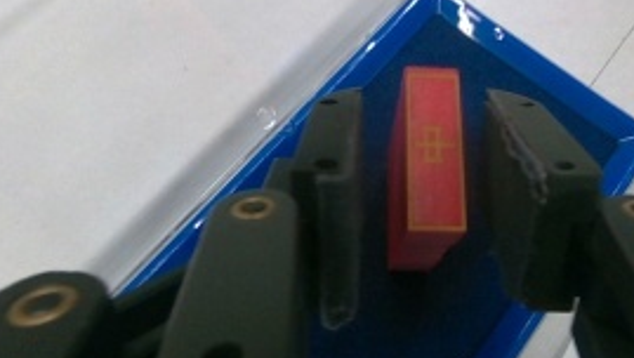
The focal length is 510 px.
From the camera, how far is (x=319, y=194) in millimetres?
79

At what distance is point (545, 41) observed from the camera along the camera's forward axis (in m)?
0.16

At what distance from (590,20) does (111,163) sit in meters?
0.16

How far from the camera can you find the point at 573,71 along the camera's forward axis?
15.8 cm

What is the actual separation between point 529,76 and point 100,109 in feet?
0.42

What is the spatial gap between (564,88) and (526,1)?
45 millimetres

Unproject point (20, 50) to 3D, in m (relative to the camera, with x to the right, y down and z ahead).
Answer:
(-0.090, -0.039, 0.170)

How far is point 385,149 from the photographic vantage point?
13.7 cm

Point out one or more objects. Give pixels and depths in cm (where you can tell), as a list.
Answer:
- red block (427,168): 9.4 cm
- clear lid (182,41)

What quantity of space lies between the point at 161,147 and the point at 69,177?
0.086ft

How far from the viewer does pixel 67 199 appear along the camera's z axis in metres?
0.15

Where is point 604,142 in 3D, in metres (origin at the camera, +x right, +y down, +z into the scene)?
(0.081, -0.010, 0.134)

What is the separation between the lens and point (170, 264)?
0.397 ft

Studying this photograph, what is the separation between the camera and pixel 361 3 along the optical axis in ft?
0.56

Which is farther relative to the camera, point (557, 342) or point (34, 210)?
point (34, 210)

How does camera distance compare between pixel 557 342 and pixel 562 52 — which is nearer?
pixel 557 342

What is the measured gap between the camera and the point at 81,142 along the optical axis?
6.25 inches

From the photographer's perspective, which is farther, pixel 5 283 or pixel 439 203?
pixel 5 283
